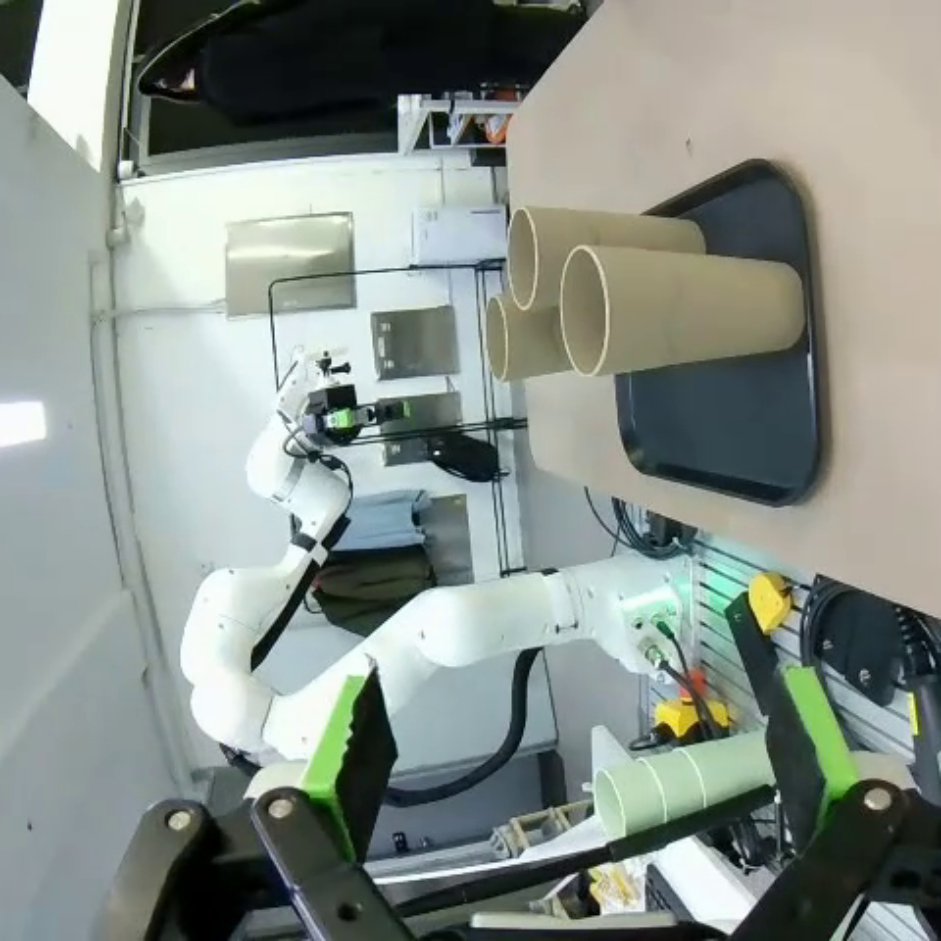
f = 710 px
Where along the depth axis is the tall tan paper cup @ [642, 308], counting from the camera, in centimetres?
I'd estimate 42.0 cm.
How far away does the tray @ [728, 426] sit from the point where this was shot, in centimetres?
About 59.2 cm from the camera.
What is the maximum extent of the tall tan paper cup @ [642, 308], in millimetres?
Estimated 170 mm.
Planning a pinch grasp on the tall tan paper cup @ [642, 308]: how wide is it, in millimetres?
70 mm
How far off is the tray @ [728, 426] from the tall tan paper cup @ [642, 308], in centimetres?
My estimate is 20.3 cm.
